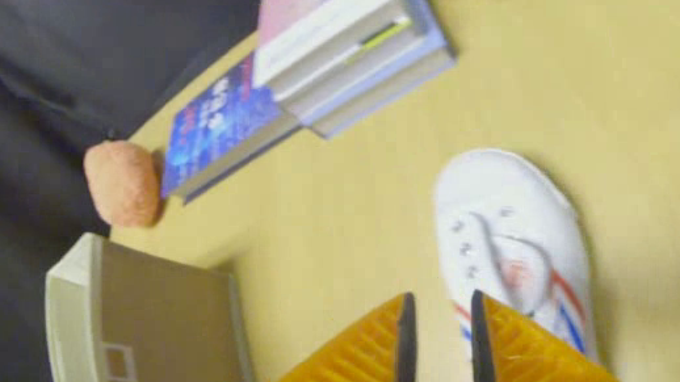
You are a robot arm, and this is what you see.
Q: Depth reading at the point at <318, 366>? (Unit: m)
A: 0.107
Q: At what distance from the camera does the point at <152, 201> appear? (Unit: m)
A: 0.641
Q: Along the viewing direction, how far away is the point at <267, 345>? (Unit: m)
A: 0.406
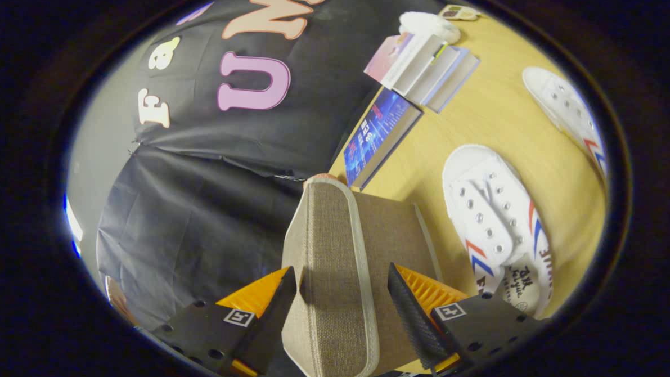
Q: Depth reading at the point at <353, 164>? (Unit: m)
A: 0.489
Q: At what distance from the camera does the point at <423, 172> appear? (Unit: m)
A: 0.284
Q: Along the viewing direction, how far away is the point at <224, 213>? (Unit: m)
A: 0.714
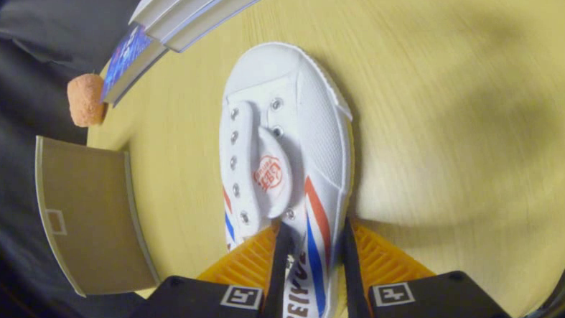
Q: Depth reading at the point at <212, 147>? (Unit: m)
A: 0.234
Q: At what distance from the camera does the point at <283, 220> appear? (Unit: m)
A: 0.144
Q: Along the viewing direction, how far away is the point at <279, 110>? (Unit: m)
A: 0.144
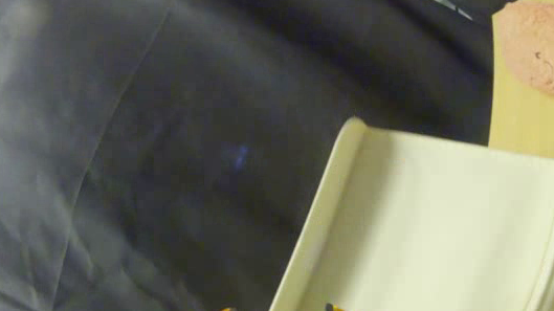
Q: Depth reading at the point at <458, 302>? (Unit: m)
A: 0.201
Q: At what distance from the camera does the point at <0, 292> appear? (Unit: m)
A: 0.408
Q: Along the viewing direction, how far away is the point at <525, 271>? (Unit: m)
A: 0.179
